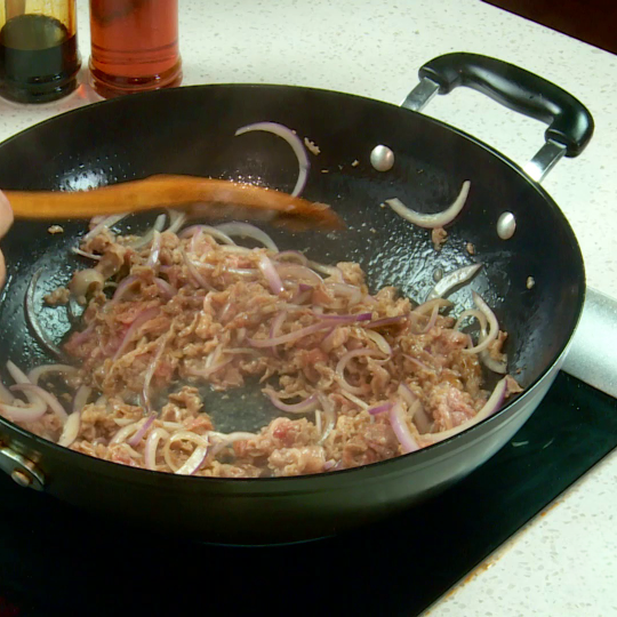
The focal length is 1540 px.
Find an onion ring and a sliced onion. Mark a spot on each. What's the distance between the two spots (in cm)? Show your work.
Onion ring: at (432, 217), depth ≈ 77.0 cm
Sliced onion: at (34, 318), depth ≈ 74.9 cm
Gap across the image ≈ 20.3 cm
Depth gap = 77.0 - 74.9 = 2.1 cm
Total distance = sqrt(gap across the image^2 + depth gap^2) = sqrt(20.3^2 + 2.1^2) = 20.4 cm
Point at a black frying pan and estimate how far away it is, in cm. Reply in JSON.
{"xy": [368, 242], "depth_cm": 78.1}
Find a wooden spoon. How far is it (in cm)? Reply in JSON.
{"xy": [144, 195], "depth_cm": 74.7}
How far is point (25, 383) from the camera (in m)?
0.712
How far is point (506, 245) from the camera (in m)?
0.734
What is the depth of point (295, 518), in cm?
58.4
